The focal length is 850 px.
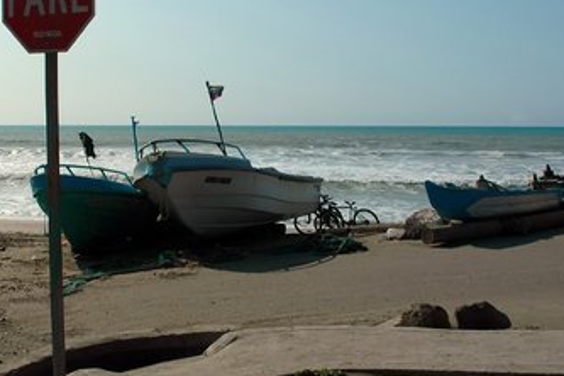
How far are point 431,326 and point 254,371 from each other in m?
2.25

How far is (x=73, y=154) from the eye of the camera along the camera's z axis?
65144mm

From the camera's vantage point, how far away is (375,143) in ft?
264

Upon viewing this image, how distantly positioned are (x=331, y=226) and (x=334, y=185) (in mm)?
15926

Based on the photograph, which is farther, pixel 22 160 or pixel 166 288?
pixel 22 160

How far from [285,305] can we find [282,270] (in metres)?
2.90

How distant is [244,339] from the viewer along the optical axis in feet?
23.4

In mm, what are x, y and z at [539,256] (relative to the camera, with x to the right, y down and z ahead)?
(3854, 1021, 13055)

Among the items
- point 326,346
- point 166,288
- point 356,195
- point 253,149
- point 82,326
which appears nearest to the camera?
point 326,346

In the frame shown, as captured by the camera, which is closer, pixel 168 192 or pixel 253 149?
pixel 168 192

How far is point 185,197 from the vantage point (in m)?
14.7

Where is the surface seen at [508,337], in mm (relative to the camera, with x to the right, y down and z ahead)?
(1833, 1210, 7063)

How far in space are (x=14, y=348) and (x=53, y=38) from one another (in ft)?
13.9

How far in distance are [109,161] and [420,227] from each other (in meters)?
41.9

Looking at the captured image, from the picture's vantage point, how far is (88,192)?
47.7ft

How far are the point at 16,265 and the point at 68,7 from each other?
399 inches

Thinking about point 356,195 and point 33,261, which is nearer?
point 33,261

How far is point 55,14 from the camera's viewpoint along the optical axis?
4.45 metres

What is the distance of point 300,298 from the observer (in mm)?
10174

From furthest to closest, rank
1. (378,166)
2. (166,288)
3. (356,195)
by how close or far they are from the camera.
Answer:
(378,166) > (356,195) > (166,288)

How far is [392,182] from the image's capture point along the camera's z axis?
37074 millimetres

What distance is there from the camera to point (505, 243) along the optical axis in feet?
48.1

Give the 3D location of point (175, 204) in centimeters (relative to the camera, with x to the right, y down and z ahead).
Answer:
(-185, 28, 1465)
